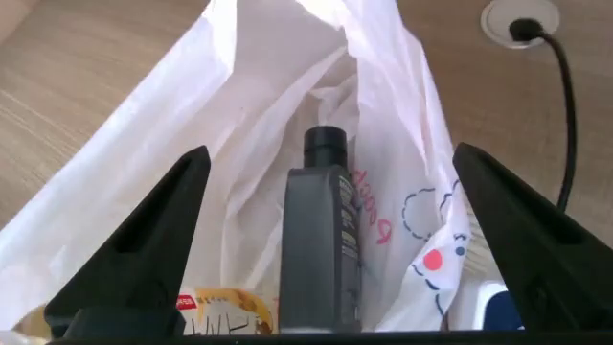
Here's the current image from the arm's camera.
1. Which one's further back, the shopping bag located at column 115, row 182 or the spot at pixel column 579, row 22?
The spot at pixel column 579, row 22 is the more distant one.
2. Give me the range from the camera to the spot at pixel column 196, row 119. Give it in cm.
That's 23.8 cm.
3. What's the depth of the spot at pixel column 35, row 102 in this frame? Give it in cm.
Maybe 38.7 cm.
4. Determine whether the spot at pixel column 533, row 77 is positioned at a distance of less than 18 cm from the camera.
nope
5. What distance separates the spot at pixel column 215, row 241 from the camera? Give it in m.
0.245 m from the camera.
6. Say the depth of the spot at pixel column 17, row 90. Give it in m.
It's 0.405 m away.
